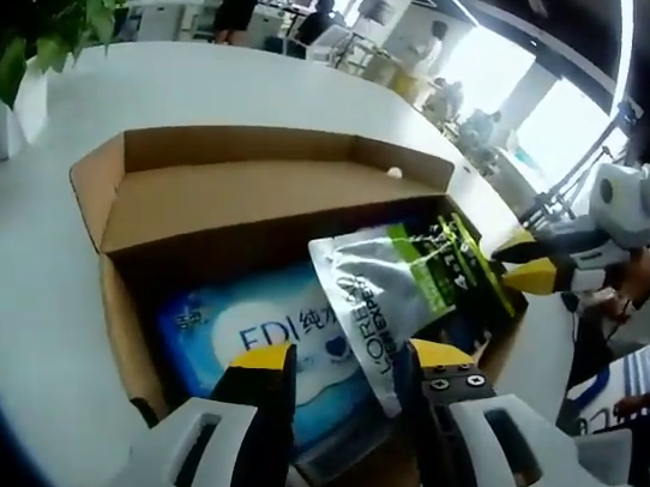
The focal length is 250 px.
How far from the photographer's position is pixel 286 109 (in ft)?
1.342

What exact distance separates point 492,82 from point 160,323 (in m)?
5.389

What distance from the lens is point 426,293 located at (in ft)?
0.532

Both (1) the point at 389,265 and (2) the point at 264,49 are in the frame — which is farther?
(2) the point at 264,49

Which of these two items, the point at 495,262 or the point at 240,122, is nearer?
the point at 495,262

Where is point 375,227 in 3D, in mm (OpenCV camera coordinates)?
(38, -12, 184)

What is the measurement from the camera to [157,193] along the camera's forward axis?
142 mm

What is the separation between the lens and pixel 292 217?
14.0 cm

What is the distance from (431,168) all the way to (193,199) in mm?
244

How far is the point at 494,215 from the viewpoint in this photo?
1.773ft

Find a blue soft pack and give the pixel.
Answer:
(253,332)

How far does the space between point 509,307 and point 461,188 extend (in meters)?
0.433

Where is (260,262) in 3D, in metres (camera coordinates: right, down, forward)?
(-0.042, 0.012, 0.161)

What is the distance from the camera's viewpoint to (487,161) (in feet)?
8.680

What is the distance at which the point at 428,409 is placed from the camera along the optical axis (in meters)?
0.060

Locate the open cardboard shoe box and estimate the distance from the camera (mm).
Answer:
[248,200], 150 mm

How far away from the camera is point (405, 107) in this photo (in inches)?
33.05

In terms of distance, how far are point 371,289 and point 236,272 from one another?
8.6 centimetres
